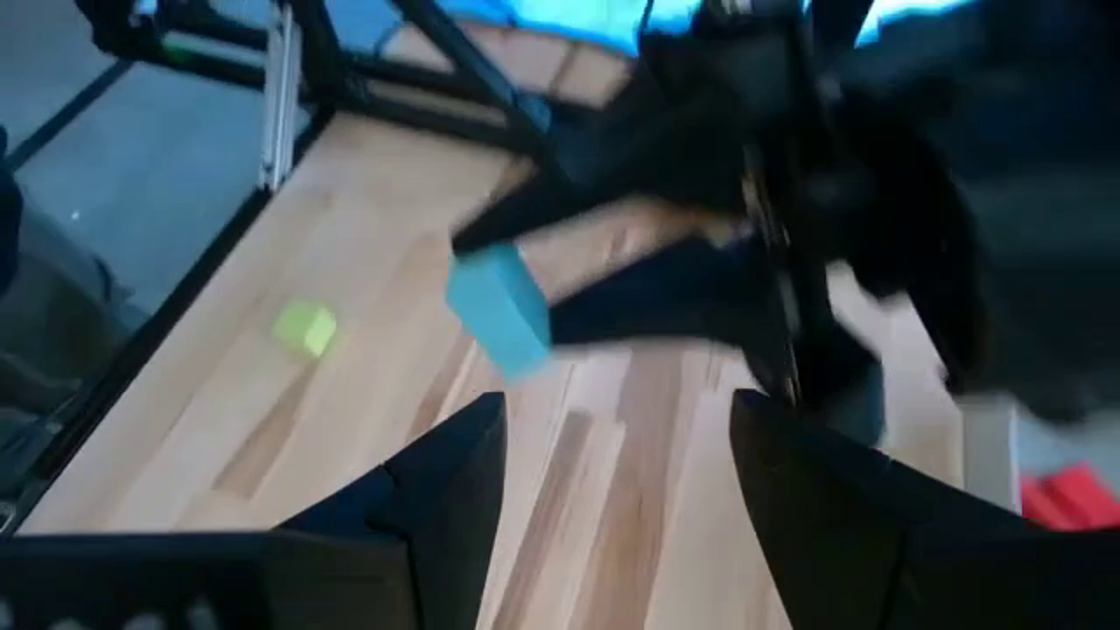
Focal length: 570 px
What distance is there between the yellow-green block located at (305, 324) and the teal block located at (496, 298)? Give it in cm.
approx. 32.4 cm

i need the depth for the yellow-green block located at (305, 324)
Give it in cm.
approx. 41.9 cm

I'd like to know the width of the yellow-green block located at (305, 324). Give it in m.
approx. 0.041 m

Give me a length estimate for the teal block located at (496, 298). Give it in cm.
approx. 3.4 cm

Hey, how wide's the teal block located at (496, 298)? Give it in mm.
approx. 23 mm

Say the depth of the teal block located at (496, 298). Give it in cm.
approx. 14.9 cm

